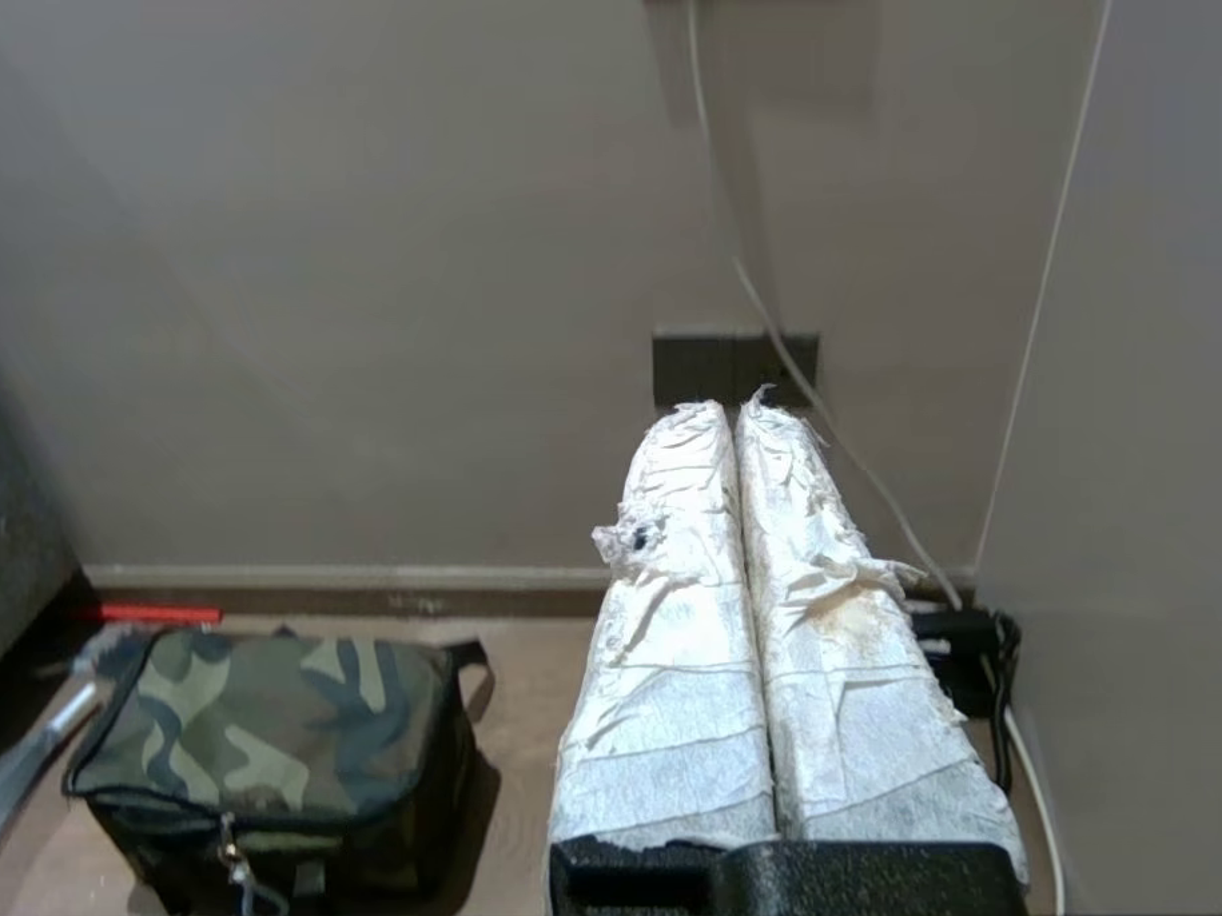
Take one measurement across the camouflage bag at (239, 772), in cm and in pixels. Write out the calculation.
Real span ≈ 34.6 cm
Edge pixels: (69, 766), (465, 782)
Apparent span = √((465 − 69)² + (782 − 766)²) = 396 px
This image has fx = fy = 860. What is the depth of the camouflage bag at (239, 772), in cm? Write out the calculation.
Depth = focal length × real span / apparent span = 860 × 34.6 / 396 = 75.1 cm
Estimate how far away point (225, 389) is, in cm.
96.1
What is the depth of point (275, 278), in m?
0.883
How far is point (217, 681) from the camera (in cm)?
82.3
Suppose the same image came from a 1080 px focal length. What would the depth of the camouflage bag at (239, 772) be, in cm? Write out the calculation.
Depth = focal length × real span / apparent span = 1080 × 34.6 / 396 = 94.4 cm
